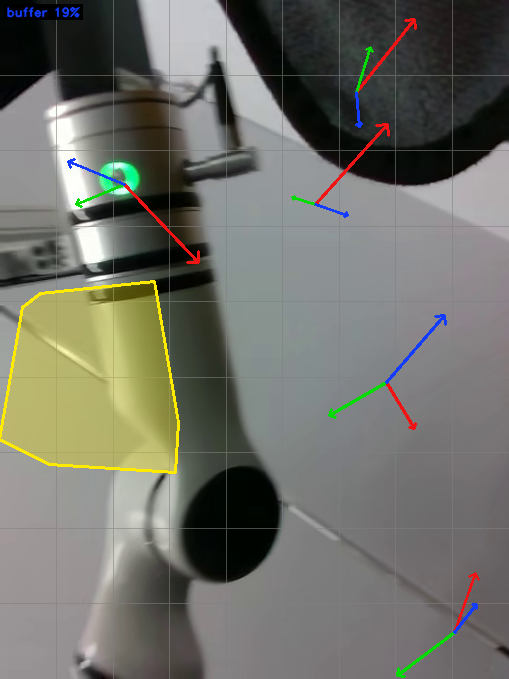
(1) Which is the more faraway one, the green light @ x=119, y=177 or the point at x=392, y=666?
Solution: point at x=392, y=666
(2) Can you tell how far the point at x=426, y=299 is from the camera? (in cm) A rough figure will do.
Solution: 69
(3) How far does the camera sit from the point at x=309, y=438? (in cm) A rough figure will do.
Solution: 62
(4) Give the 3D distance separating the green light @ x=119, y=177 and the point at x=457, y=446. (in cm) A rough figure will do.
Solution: 44
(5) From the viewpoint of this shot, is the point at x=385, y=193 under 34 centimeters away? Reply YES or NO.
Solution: NO
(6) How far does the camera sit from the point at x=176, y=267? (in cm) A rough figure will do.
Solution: 30
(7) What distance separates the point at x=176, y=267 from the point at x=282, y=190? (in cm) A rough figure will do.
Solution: 50
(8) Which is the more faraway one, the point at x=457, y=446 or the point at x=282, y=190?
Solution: point at x=282, y=190
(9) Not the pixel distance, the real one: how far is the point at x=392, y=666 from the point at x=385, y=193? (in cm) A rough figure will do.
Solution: 50
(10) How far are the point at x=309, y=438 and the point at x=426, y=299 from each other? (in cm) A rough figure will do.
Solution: 20
